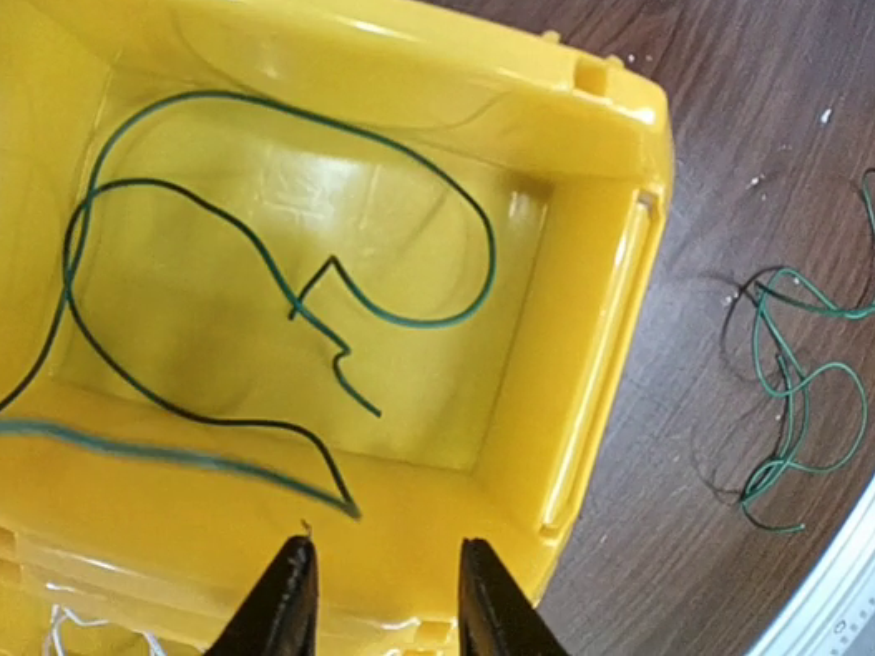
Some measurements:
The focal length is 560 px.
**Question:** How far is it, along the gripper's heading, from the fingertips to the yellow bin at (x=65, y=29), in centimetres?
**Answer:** 5.7 cm.

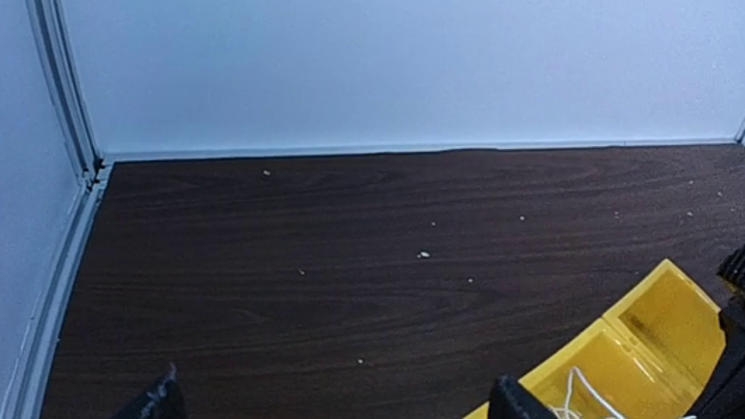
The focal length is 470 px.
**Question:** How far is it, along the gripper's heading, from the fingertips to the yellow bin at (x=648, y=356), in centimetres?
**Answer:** 14.0 cm.

